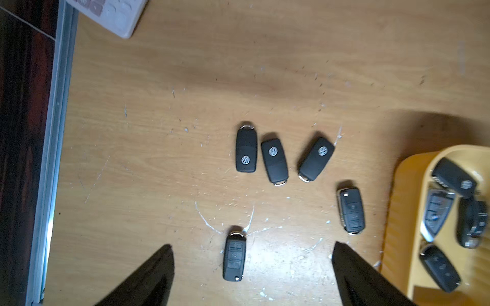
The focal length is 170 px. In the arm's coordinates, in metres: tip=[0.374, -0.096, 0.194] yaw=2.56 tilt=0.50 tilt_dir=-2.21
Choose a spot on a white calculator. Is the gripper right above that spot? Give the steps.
White calculator: at (111, 13)
Going straight down, the gripper lands at: (247, 191)
Offset right in the image: about -0.212 m
Offset up in the image: about 0.262 m
Image right, in the arm's axes = (cos(yaw), sin(yaw)) = (cos(2.56), sin(2.56)) = (-0.836, 0.549)
Image up, in the arm's axes = (-sin(yaw), cos(yaw)) = (-0.549, -0.836)
Move = offset right * image right + offset up * image up = -0.212 * (-0.836, 0.549) + 0.262 * (-0.549, -0.836) = (0.033, -0.335) m
New position = tip + move = (0.374, -0.096) + (0.033, -0.335) = (0.407, -0.431) m
Length of the move = sqrt(0.033^2 + (-0.335)^2) = 0.337 m
Lined up (within 0.02 m)? 0.337 >= 0.02, so no
